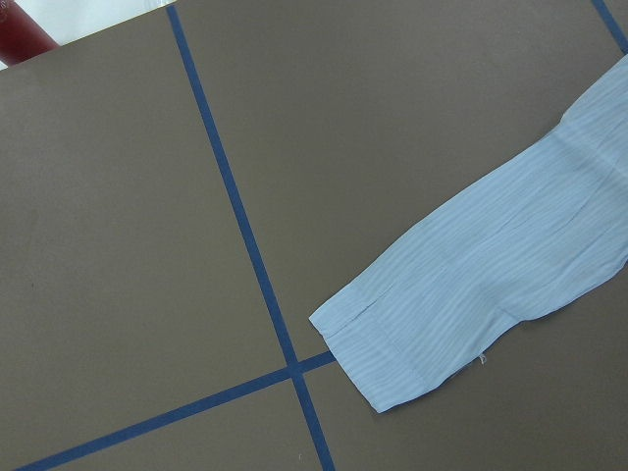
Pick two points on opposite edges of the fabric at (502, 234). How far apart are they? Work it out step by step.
True size ~ 12.7 cm
Endpoints: (466, 189), (560, 306)
Size in pixels = sqrt((560 - 466)**2 + (306 - 189)**2) = 150 px
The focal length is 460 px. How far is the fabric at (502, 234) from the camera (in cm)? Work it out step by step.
Depth = focal length * true size / size in pixels = 460 * 12.7 / 150 = 38.9 cm
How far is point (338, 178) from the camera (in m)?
0.428
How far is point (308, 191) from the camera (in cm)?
42.7
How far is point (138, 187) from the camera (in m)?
0.442
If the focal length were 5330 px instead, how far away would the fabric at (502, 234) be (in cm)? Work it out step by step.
Depth = focal length * true size / size in pixels = 5330 * 12.7 / 150 = 451.3 cm
